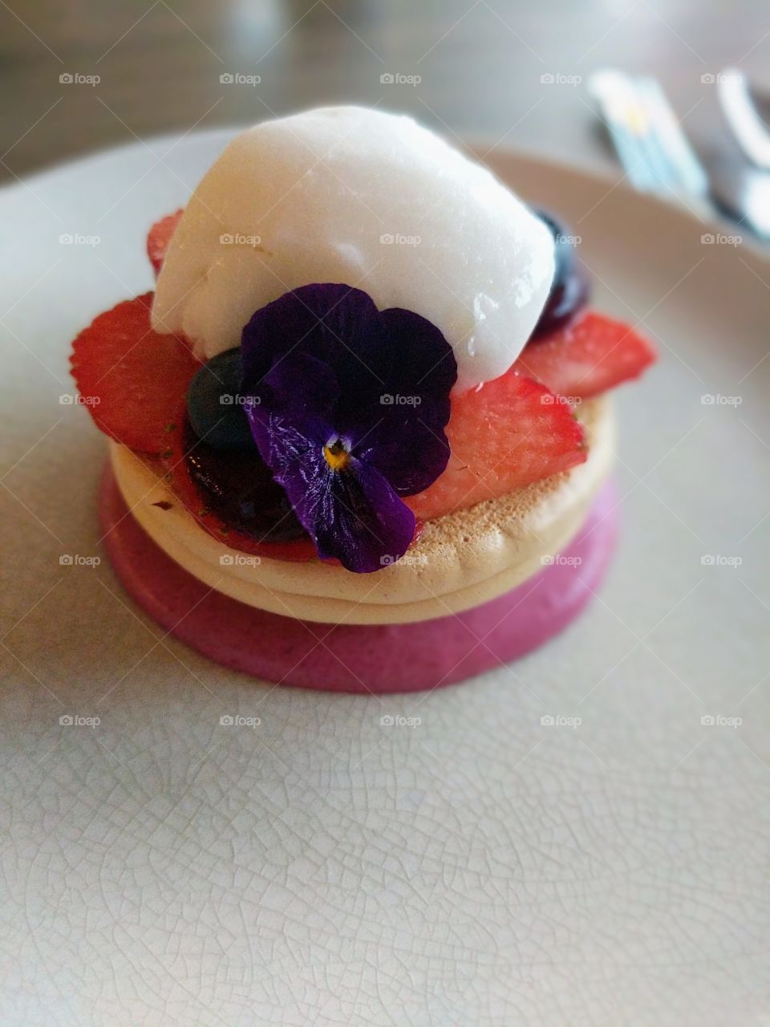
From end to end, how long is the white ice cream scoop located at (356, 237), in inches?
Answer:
2 inches
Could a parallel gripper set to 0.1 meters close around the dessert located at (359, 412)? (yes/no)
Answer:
yes
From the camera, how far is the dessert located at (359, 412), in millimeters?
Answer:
182 millimeters
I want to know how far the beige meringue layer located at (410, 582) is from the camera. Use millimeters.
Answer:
193 millimeters
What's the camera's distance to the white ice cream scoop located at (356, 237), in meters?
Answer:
0.18 meters
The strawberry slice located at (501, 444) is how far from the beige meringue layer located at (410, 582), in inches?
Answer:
1 inch
